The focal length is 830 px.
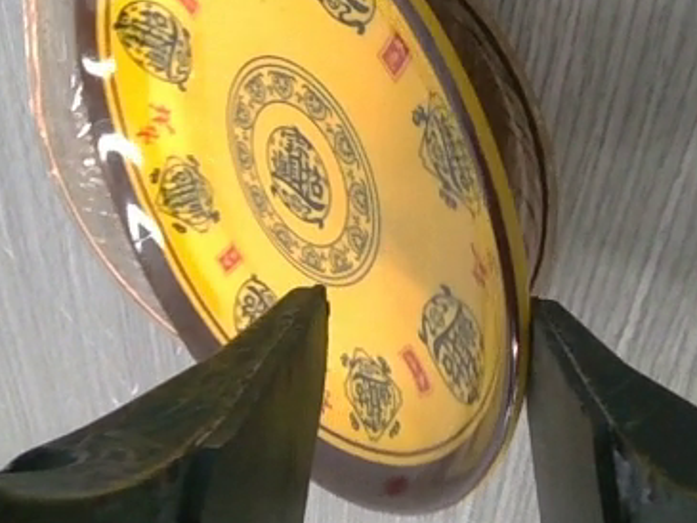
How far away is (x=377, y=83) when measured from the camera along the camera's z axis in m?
0.156

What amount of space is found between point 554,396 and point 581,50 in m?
0.076

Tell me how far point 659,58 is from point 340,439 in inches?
4.41

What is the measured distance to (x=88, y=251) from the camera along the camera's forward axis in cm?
29.2

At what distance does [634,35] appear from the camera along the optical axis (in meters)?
0.147

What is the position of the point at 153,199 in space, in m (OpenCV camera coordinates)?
(-0.050, -0.017, 0.223)

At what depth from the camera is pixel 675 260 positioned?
0.543 ft

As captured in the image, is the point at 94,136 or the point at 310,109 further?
the point at 94,136

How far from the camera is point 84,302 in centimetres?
31.2

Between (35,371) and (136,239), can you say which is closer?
(136,239)

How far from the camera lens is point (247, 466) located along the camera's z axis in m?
0.093

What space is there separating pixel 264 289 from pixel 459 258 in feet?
0.226

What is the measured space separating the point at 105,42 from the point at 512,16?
100mm

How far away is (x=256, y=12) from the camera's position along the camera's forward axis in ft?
0.553

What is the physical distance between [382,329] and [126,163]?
8.5cm

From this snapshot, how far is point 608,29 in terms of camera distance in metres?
0.149

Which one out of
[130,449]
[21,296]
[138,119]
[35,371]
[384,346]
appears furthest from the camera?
[35,371]

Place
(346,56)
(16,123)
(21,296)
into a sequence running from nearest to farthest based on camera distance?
(346,56) < (16,123) < (21,296)

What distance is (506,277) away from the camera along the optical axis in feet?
0.439

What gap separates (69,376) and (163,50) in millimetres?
196

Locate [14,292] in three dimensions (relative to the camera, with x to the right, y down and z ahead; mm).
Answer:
(-130, 12, 340)

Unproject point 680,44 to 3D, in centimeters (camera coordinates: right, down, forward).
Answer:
(6.0, -3.9, 14.2)
